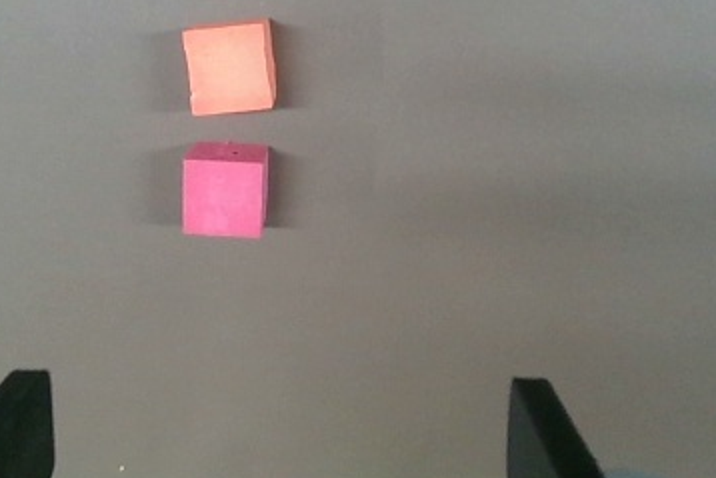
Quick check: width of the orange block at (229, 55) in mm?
61
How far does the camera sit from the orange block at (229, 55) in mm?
566
